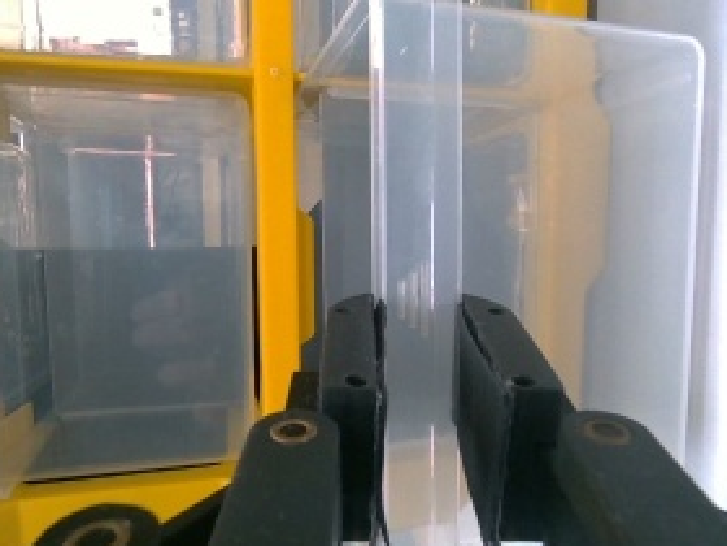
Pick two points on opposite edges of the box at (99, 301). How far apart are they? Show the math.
True size ≈ 11.3 cm
Endpoints: (88, 86), (109, 473)
Apparent size = √((109 - 88)² + (473 - 86)²) = 388 px
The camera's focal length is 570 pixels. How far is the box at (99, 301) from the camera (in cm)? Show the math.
Depth = focal length · true size / apparent size = 570 · 11.3 / 388 = 16.6 cm
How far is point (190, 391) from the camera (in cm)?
17.5
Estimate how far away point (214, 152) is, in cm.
16.9
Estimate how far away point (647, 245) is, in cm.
17.2
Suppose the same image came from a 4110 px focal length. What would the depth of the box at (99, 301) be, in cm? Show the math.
Depth = focal length · true size / apparent size = 4110 · 11.3 / 388 = 119.7 cm
